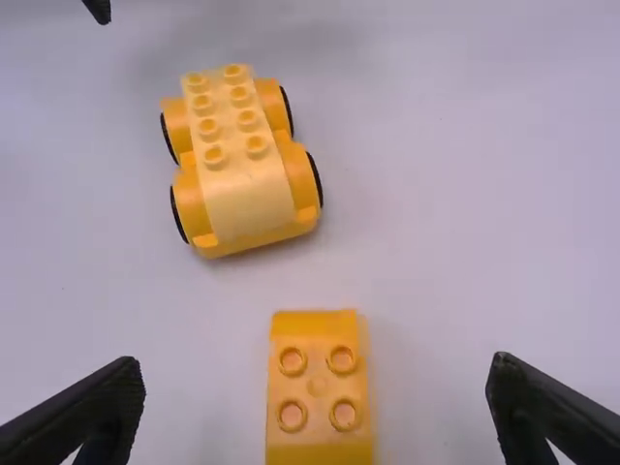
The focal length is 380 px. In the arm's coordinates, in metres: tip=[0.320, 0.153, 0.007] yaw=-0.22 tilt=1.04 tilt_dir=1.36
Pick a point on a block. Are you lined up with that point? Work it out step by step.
Block: pixel (319, 388)
Where the gripper would land if lowered straight down: (316, 395)
Offset right in the image ≈ 0.001 m
Offset up in the image ≈ 0.002 m
Image right, in the arm's axes = (cos(yaw), sin(yaw)) = (cos(-0.22), sin(-0.22)) = (0.976, -0.218)
Image up, in the arm's axes = (-sin(yaw), cos(yaw)) = (0.218, 0.976)
Move = offset right · image right + offset up · image up = 0.001 · (0.976, -0.218) + 0.002 · (0.218, 0.976) = (0.001, 0.002) m
Goal = tip + move = (0.320, 0.153) + (0.001, 0.002) = (0.321, 0.155) m
Distance to move = √(0.001² + 0.002²) = 0.002 m
Lined up (within 0.02 m)? 0.002 < 0.02, so yes
